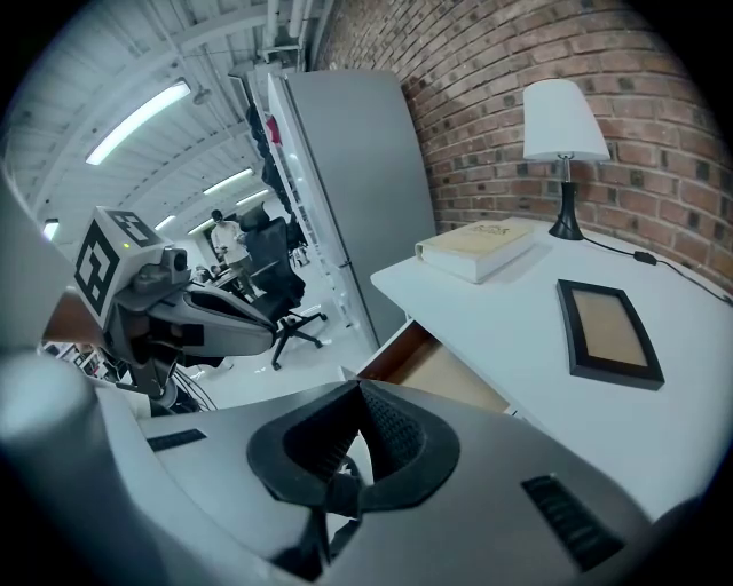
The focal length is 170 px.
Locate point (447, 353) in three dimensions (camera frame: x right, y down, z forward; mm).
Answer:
(212, 150, 407)

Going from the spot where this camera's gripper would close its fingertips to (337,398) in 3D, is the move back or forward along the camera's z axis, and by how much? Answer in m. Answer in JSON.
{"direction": "back", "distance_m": 0.020}

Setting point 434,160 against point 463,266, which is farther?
point 434,160

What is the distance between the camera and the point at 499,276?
24.5 cm

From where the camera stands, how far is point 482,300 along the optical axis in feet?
0.711

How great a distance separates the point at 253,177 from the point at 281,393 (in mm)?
4978

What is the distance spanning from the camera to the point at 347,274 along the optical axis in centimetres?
74.7

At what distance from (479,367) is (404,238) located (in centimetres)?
73.0

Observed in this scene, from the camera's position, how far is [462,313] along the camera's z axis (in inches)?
8.34

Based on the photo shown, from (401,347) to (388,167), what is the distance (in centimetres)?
70.2

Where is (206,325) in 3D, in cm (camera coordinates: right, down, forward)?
(-11.7, 2.3, 10.2)

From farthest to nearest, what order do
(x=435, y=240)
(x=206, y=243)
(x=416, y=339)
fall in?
(x=206, y=243), (x=416, y=339), (x=435, y=240)

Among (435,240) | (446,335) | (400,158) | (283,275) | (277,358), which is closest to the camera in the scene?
(446,335)

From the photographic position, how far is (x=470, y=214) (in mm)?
670

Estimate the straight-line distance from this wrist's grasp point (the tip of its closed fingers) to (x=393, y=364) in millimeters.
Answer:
393

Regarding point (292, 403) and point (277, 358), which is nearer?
point (292, 403)

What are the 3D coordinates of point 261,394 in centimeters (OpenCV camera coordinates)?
(-76.3, 74.5, 108.1)

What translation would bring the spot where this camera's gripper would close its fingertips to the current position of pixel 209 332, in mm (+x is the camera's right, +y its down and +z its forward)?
(-110, -24, -3)

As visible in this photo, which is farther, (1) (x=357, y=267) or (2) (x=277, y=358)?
(2) (x=277, y=358)

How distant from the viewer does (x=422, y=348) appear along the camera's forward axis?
1.512 feet

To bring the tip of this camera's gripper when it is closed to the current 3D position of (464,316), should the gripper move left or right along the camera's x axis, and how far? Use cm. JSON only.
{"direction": "right", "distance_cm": 13.7}

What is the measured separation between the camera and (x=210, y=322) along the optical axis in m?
0.105

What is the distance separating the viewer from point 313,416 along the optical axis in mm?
66

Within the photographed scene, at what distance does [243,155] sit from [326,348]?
4.321m

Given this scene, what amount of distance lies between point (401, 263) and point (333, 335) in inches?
45.64

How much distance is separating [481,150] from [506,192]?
0.615 feet

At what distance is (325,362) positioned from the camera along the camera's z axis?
3.951 feet
